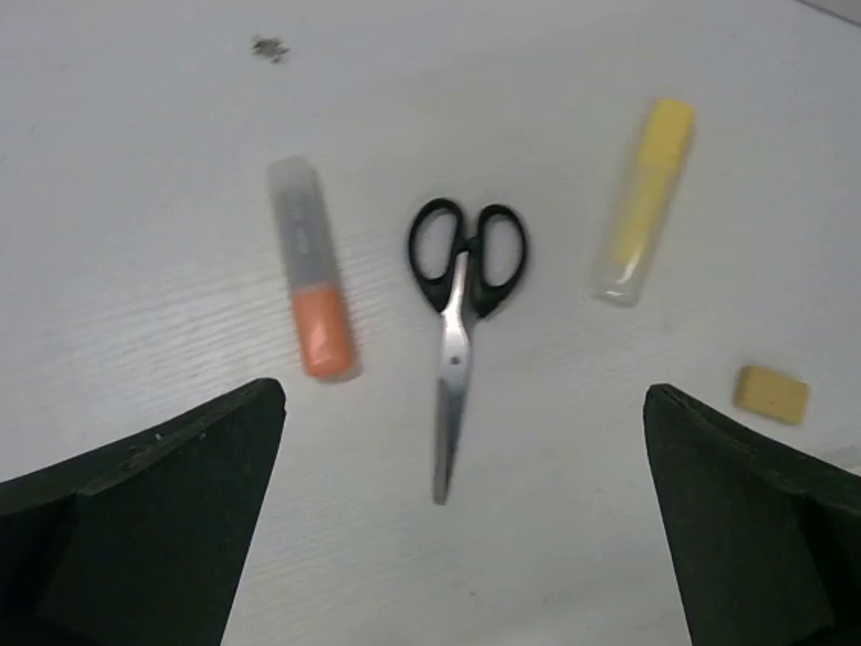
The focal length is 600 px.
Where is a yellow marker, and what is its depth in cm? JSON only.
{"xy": [632, 232], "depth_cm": 31.7}
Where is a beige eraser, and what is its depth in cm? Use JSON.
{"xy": [768, 393], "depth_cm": 30.5}
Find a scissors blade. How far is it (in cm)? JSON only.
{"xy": [455, 345], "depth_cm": 30.8}
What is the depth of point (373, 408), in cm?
30.3
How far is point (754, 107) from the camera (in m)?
0.35
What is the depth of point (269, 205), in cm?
32.1
